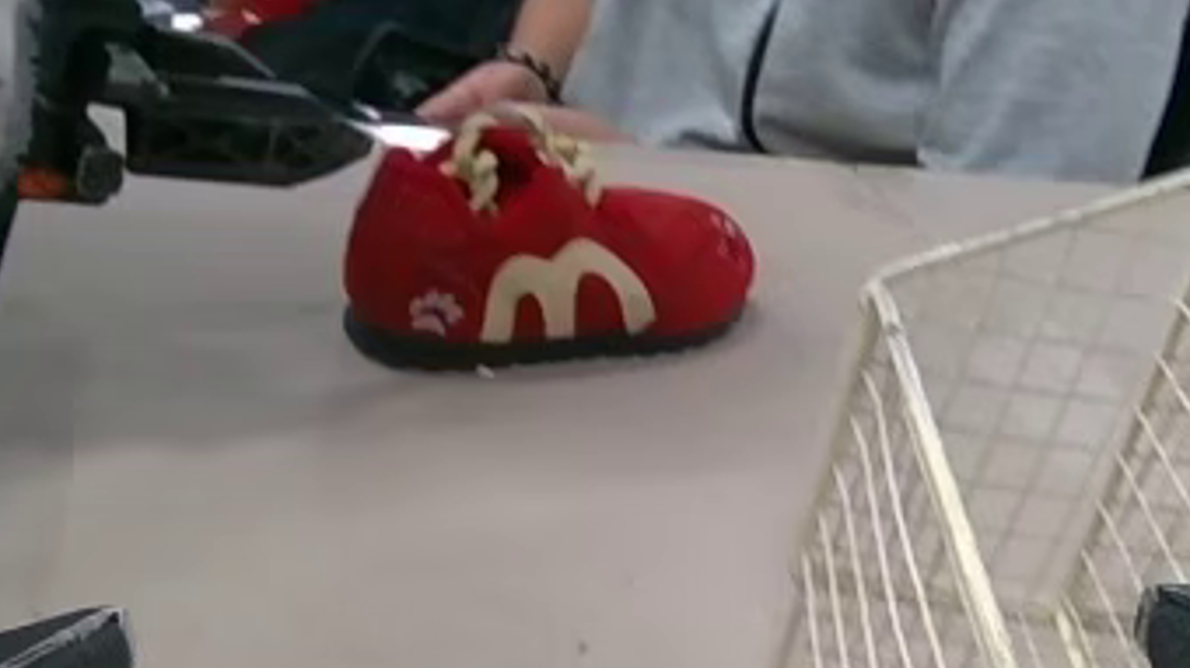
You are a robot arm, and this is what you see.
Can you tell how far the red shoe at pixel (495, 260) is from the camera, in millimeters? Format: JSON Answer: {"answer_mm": 429}
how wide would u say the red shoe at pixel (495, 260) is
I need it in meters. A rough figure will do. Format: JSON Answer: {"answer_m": 0.07}
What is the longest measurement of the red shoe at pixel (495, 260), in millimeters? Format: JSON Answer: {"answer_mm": 131}
